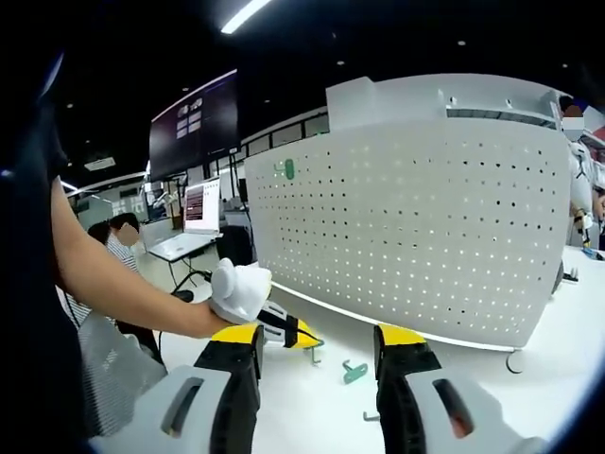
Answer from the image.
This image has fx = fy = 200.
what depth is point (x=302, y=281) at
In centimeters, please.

48.2

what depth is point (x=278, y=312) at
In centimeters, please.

29.8

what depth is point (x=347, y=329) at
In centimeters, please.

36.5

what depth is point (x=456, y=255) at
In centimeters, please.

24.3

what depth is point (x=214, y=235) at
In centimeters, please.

76.0

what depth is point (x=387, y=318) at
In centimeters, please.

34.8

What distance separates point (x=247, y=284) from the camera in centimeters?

22.1

